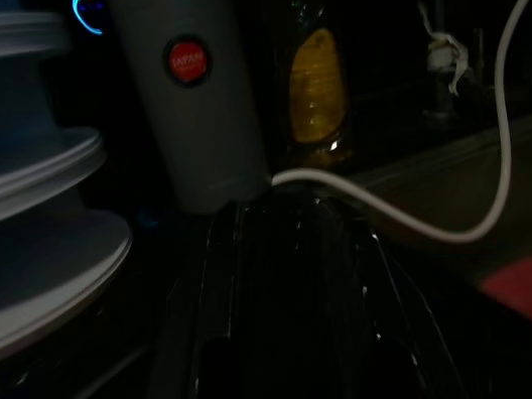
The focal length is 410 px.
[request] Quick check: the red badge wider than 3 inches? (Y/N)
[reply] N
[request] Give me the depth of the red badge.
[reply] roughly 15.4 inches
